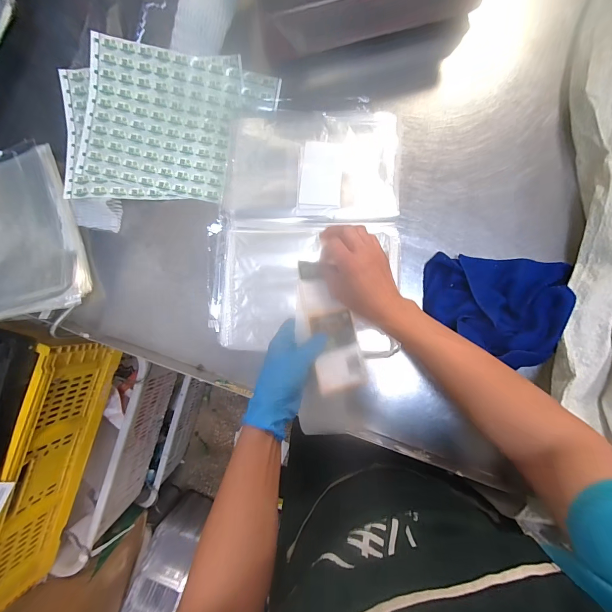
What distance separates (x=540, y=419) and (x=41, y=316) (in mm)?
668

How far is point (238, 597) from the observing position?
30.4 cm

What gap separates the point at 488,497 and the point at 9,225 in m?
0.819

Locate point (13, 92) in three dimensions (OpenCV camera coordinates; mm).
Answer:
(-496, -362, 533)

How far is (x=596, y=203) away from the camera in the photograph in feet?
1.343

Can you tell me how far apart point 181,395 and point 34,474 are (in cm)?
42.9

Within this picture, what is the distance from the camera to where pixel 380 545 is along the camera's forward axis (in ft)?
1.008

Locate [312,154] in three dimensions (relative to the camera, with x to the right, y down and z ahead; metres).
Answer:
(0.010, -0.229, 0.477)

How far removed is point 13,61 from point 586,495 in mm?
941

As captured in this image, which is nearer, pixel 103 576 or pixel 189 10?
pixel 189 10

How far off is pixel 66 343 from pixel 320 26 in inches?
28.48

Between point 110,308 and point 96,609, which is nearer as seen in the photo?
point 110,308

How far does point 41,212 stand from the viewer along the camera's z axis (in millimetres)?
519

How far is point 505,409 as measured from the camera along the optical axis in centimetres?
31.8

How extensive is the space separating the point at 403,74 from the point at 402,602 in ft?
2.077

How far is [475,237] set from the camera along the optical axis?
1.546 feet

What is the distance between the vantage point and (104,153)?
0.495 meters

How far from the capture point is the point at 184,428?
1185 millimetres

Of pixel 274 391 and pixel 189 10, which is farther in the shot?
pixel 189 10

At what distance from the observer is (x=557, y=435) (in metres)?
0.291

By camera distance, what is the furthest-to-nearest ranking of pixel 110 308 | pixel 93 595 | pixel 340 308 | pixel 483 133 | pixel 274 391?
1. pixel 93 595
2. pixel 110 308
3. pixel 483 133
4. pixel 340 308
5. pixel 274 391

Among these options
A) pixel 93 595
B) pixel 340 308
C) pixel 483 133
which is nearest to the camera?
pixel 340 308

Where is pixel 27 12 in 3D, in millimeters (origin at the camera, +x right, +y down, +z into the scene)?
(-493, -521, 555)
